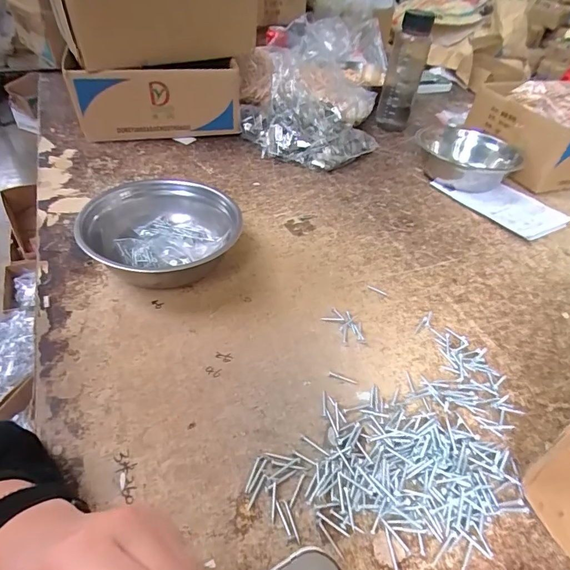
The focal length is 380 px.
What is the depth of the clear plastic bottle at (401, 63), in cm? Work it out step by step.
Edges: (421, 10), (389, 131)
Physical span ≈ 29.5 cm
Span in pixels = √((421 - 389)² + (131 - 10)²) = 125 px
Distance from the camera = focal length · physical span / span in pixels = 380 · 29.5 / 125 = 89.7 cm
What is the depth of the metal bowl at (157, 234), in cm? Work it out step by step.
Edges: (73, 233), (241, 233)
Physical span ≈ 22.9 cm
Span in pixels = 241 - 73 = 168 px
Distance from the camera = focal length · physical span / span in pixels = 380 · 22.9 / 168 = 51.8 cm
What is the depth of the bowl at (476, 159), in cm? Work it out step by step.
Edges: (415, 140), (523, 161)
Physical span ≈ 23.0 cm
Span in pixels = √((523 - 415)² + (161 - 140)²) = 110 px
Distance from the camera = focal length · physical span / span in pixels = 380 · 23.0 / 110 = 79.5 cm
